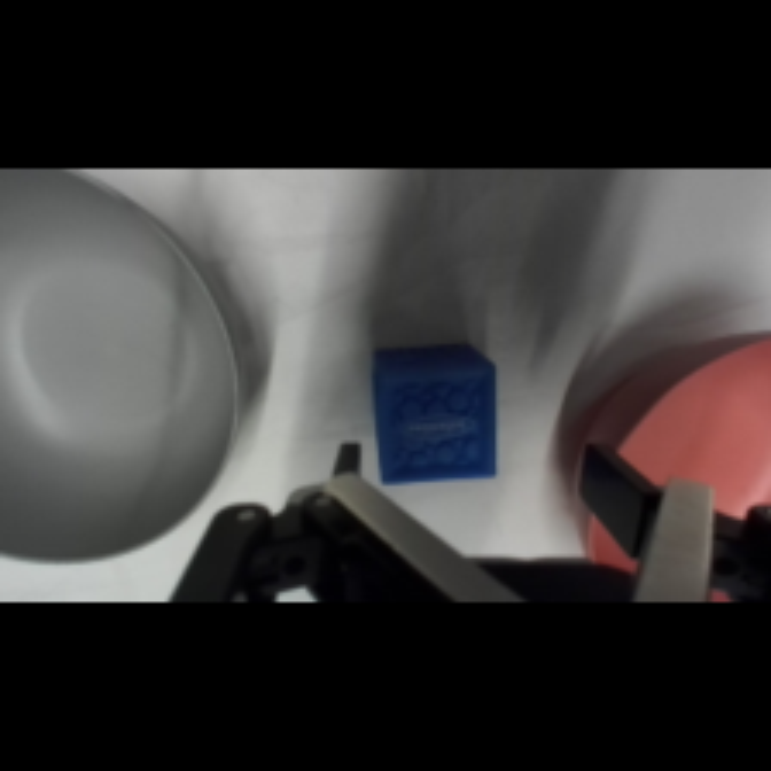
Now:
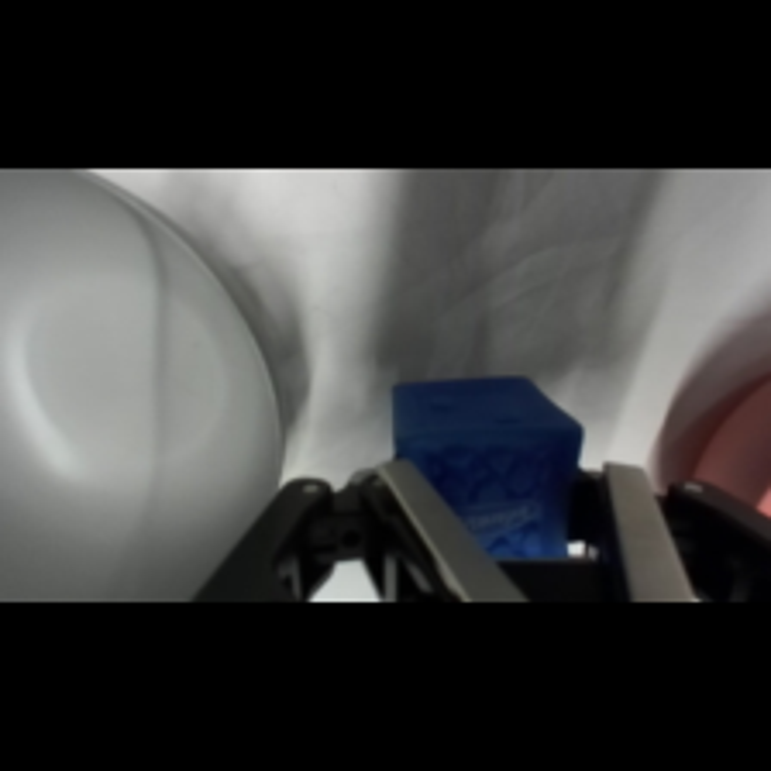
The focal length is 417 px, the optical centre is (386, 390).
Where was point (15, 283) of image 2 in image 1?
[15, 264]
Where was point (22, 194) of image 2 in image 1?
[30, 190]
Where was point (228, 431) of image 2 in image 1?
[197, 402]
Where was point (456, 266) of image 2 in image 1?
[394, 271]
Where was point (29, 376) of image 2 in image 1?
[21, 346]
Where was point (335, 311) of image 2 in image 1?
[293, 303]
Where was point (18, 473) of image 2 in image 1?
[7, 430]
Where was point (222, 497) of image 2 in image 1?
[188, 457]
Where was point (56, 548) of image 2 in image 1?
[39, 496]
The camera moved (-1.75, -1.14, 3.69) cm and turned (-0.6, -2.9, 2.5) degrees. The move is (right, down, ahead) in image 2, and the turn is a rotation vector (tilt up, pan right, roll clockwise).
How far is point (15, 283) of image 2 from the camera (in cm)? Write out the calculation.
Same point in image 1: (15, 264)
Lens distortion: small
Without the rotation = (15, 264) rotated by (0.6, 2.9, -2.5) degrees = (45, 280)
Parallax in x = 45 - 15 = 30 px
Pixels from centre = 45 - 386 = -341 px
Depth = (focal length * move right - pixels from centre * move ahead) / parallax = (417 * (-1.75) - (-341) * 3.69) / 30 = (-729.75 - (-1258.29)) / 30 = 528.54 / 30 = 17.6 cm
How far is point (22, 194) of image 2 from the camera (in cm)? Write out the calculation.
Same point in image 1: (30, 190)
Lens distortion: small
Without the rotation = (30, 190) rotated by (0.6, 2.9, -2.5) degrees = (55, 208)
Parallax in x = 55 - 22 = 33 px
Pixels from centre = 55 - 386 = -331 px
Depth = (focal length * move right - pixels from centre * move ahead) / parallax = (417 * (-1.75) - (-331) * 3.69) / 33 = (-729.75 - (-1221.39)) / 33 = 491.64 / 33 = 14.9 cm
